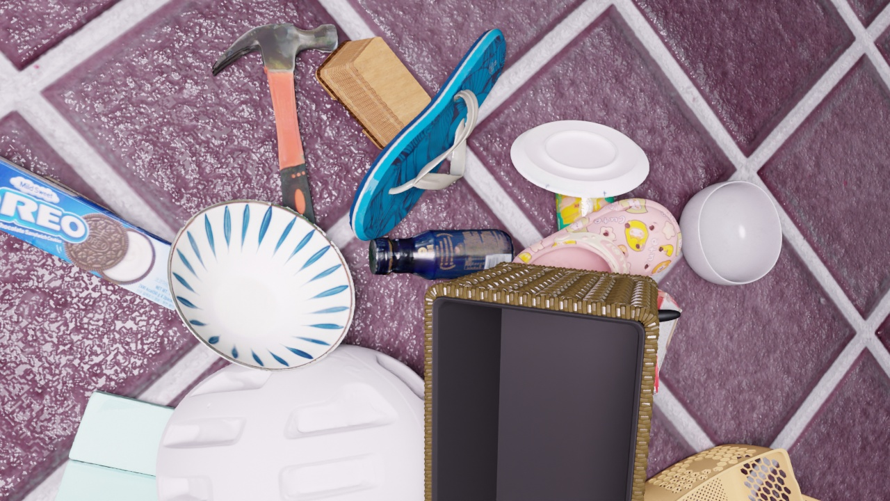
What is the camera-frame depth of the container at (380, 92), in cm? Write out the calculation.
Opposite edges: (338, 47), (407, 124)
Actual span across the view ≈ 11.0 cm
Apparent span = √((407 − 338)² + (124 − 47)²) = 103 px
Focal length ≈ 640 px
Depth = focal length × actual span / apparent span = 640 × 11.0 / 103 = 68.3 cm
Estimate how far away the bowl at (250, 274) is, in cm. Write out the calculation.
Opposite edges: (168, 281), (353, 281)
Actual span across the view ≈ 17.7 cm
Apparent span = 353 − 168 = 185 px
Depth = focal length × actual span / apparent span = 640 × 17.7 / 185 = 61.2 cm
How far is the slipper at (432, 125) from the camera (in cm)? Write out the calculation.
Opposite edges: (506, 49), (353, 229)
Actual span across the view ≈ 25.5 cm
Apparent span = √((506 − 353)² + (229 − 49)²) = 236 px
Depth = focal length × actual span / apparent span = 640 × 25.5 / 236 = 69.2 cm
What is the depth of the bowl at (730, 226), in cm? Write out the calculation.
Opposite edges: (730, 181), (730, 285)
Actual span across the view ≈ 13.4 cm
Apparent span = 285 − 181 = 104 px
Depth = focal length × actual span / apparent span = 640 × 13.4 / 104 = 82.5 cm
